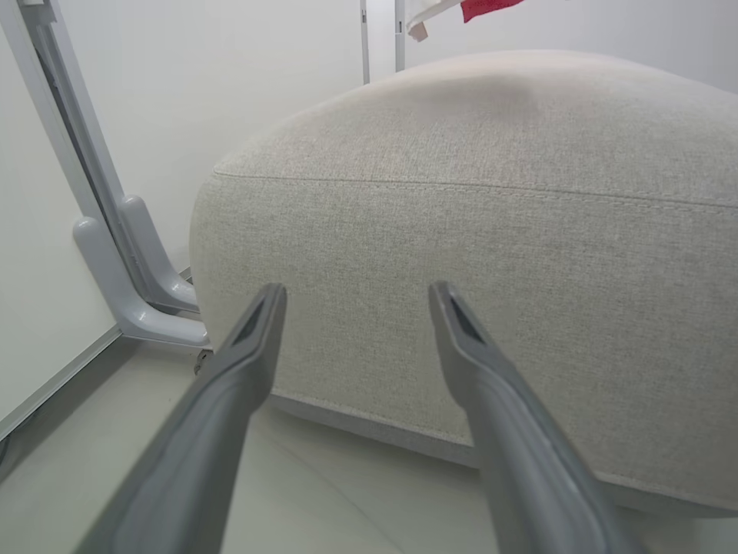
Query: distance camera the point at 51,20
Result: Close to 407 mm.
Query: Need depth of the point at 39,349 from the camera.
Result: Approximately 447 mm.
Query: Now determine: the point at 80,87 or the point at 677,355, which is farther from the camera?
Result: The point at 80,87 is further.
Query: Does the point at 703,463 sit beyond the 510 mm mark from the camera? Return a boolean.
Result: false
